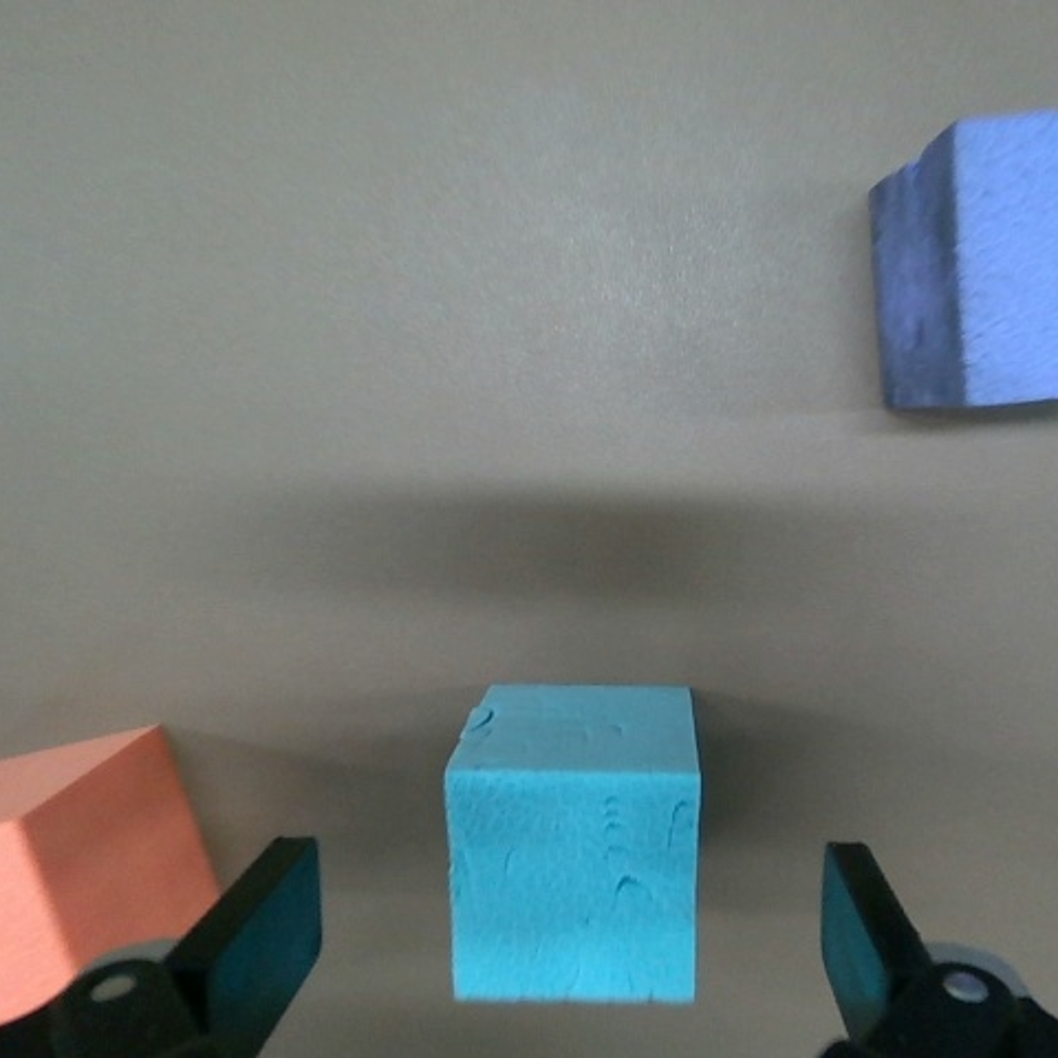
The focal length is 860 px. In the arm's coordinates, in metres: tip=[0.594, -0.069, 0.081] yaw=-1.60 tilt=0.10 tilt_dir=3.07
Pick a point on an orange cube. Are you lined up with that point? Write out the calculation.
Orange cube: at (60, 858)
Going straight down, the gripper lands at: (583, 788)
Error right in the image ~ -0.127 m
Error up in the image ~ -0.020 m
Image right, in the arm's axes = (cos(yaw), sin(yaw)) = (cos(-1.60), sin(-1.60)) = (-0.029, -1.000)
Image up, in the arm's axes = (-sin(yaw), cos(yaw)) = (1.000, -0.029)
Move = error right * image right + error up * image up = -0.127 * (-0.029, -1.000) + (-0.020) * (1.000, -0.029) = (-0.016, 0.128) m
Goal = tip + move = (0.594, -0.069) + (-0.016, 0.128) = (0.578, 0.059) m
Distance to move = sqrt((-0.016)**2 + 0.128**2) = 0.129 m
Lined up (within 0.02 m)? 0.129 >= 0.02, so no
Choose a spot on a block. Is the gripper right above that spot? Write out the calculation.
Block: at (569, 781)
Going straight down, the gripper lands at: (583, 788)
Error right in the image ~ -0.003 m
Error up in the image ~ 0.002 m
Image right, in the arm's axes = (cos(yaw), sin(yaw)) = (cos(-1.60), sin(-1.60)) = (-0.029, -1.000)
Image up, in the arm's axes = (-sin(yaw), cos(yaw)) = (1.000, -0.029)
Move = error right * image right + error up * image up = -0.003 * (-0.029, -1.000) + 0.002 * (1.000, -0.029) = (0.002, 0.003) m
Goal = tip + move = (0.594, -0.069) + (0.002, 0.003) = (0.596, -0.066) m
Distance to move = sqrt(0.002**2 + 0.003**2) = 0.004 m
Lined up (within 0.02 m)? 0.004 < 0.02, so yes
